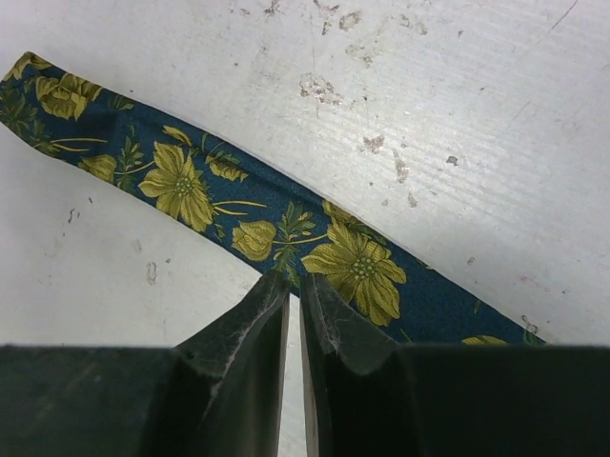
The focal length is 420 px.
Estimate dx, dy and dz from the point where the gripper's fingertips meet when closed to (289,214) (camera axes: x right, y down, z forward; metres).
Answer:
(-0.002, -0.024, 0.030)

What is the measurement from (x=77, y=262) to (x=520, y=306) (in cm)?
22.1

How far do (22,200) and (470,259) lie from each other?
247 millimetres

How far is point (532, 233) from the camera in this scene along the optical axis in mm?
158

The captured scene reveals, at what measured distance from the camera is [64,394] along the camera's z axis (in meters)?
0.031

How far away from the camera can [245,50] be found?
0.645 ft

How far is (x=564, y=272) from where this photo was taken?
155mm

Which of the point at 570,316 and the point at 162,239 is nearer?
the point at 570,316

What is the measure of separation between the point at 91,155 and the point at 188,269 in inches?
2.95

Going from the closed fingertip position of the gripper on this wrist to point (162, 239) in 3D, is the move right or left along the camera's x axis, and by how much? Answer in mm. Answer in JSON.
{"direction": "left", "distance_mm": 68}

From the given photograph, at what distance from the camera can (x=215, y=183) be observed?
0.190m

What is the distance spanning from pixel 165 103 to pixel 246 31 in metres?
0.055

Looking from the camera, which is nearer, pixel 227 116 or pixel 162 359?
pixel 162 359

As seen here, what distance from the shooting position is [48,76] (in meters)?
0.215

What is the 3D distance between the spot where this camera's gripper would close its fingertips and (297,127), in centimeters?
7.5

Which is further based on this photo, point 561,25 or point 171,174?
point 171,174

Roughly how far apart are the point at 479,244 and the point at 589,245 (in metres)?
0.038

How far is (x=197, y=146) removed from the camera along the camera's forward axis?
0.638 feet

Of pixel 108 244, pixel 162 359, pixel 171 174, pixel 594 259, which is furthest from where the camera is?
pixel 108 244

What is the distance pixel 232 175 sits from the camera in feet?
0.619

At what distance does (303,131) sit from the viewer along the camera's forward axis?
7.37 inches

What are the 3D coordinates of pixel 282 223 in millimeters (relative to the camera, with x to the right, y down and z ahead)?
(-10, -2, 179)

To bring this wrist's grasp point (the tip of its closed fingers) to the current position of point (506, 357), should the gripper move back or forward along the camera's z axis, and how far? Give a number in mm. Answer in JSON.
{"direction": "back", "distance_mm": 116}

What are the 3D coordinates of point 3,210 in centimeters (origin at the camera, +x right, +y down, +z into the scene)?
(-18.3, -1.1, 24.6)

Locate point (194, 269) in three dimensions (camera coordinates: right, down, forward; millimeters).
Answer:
(-55, 21, 204)

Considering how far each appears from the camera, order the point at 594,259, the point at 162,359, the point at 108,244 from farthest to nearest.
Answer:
1. the point at 108,244
2. the point at 594,259
3. the point at 162,359

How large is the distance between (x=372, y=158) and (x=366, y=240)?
0.117 ft
